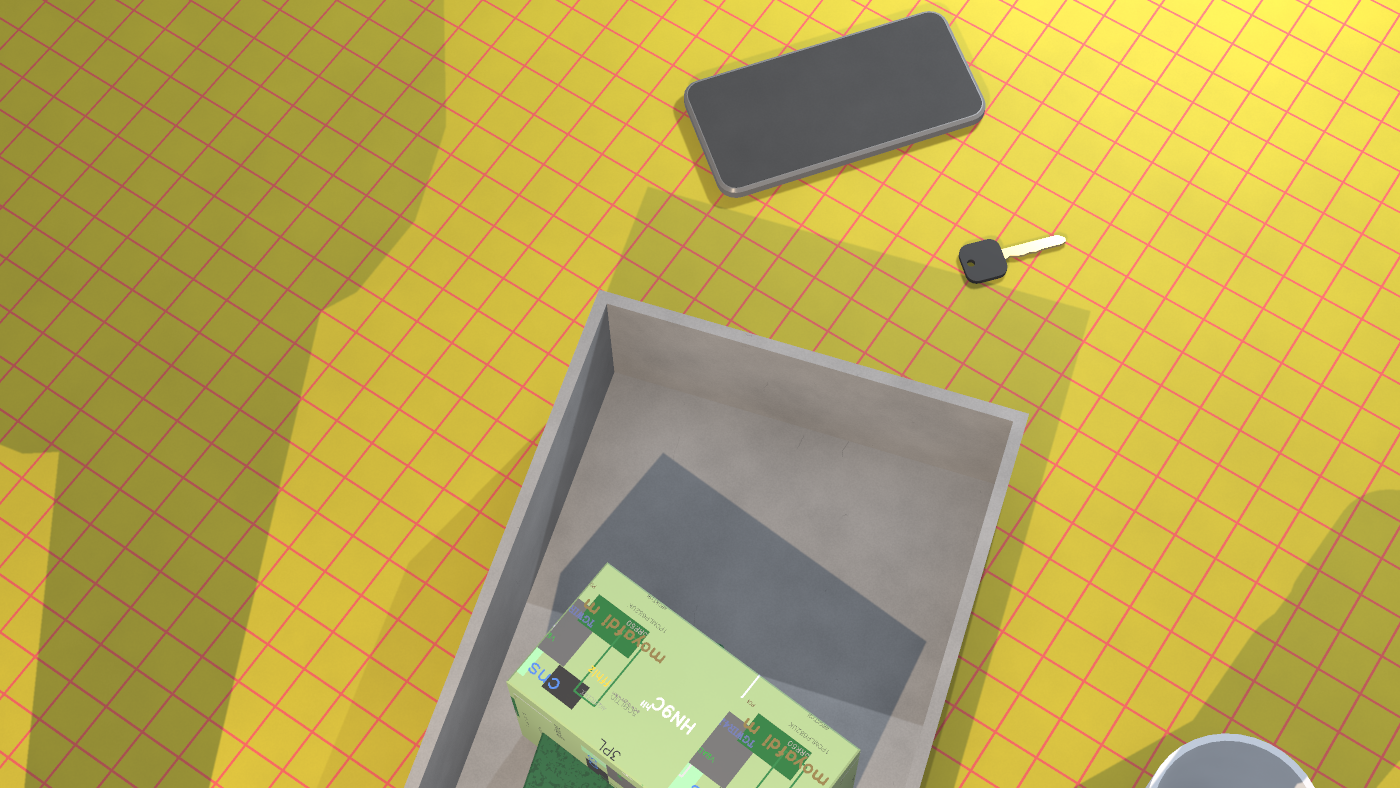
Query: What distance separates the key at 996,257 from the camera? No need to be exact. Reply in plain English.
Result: That's 108 cm.
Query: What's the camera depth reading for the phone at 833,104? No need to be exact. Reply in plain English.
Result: I'd estimate 111 cm.
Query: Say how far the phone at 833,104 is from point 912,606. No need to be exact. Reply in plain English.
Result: Looks like 27 cm.
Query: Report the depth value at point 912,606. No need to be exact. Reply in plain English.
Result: It's 101 cm away.
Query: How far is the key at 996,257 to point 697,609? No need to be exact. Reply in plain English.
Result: It's about 23 cm.
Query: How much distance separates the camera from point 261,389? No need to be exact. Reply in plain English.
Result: Approximately 106 cm.
